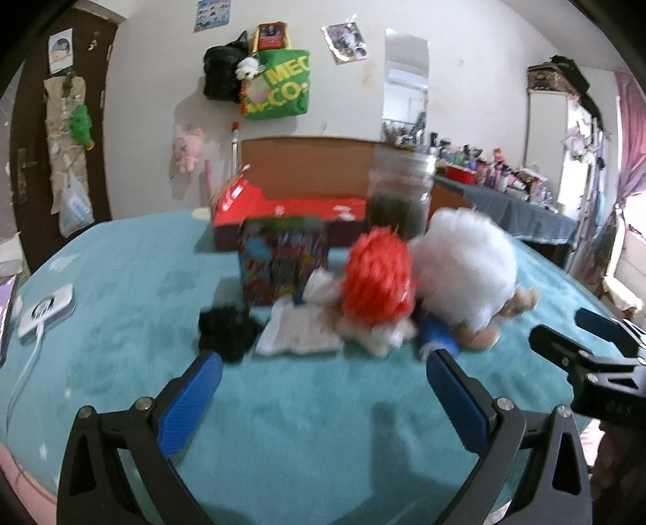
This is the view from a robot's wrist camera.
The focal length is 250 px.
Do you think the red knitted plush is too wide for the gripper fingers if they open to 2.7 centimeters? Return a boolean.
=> true
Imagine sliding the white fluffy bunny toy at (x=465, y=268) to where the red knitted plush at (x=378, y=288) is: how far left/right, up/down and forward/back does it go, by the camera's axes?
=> left: 6.1 centimeters, down: 1.2 centimeters, back: 0.5 centimeters
